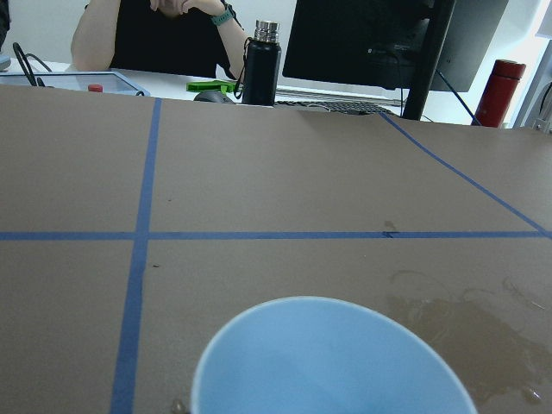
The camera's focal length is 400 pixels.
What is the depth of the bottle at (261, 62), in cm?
81.2
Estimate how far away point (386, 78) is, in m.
0.866
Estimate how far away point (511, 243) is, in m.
0.384
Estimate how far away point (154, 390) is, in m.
0.195
